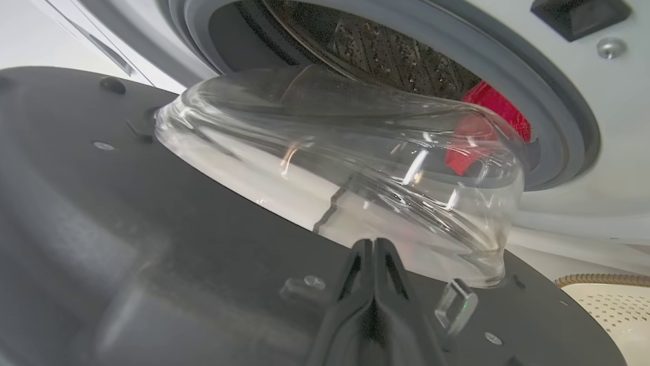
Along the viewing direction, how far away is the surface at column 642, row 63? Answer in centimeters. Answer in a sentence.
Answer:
Its depth is about 9.5 cm.
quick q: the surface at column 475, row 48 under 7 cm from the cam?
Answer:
no
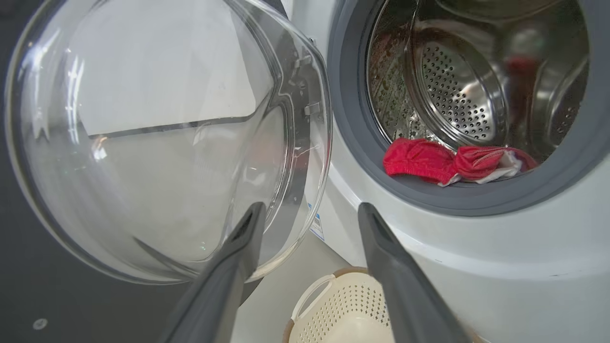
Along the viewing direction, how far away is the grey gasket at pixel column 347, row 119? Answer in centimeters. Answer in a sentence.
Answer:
Its depth is about 38.1 cm.
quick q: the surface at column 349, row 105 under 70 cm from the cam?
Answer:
yes
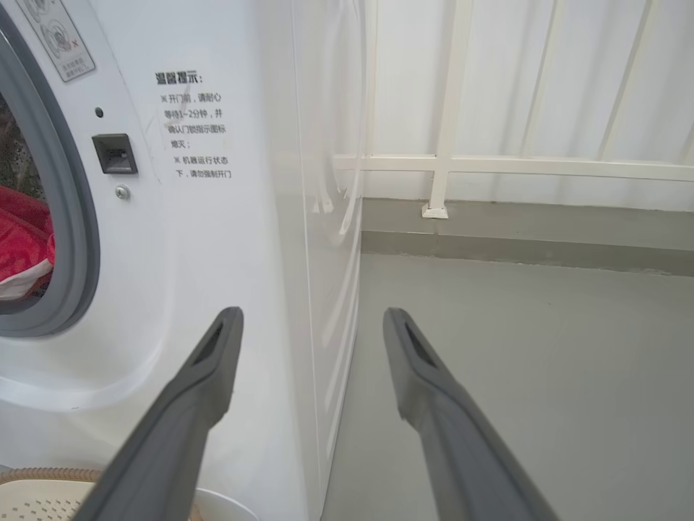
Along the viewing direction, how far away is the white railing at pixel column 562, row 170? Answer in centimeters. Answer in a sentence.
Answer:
Its depth is about 89.0 cm.
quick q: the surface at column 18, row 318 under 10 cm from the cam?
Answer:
no
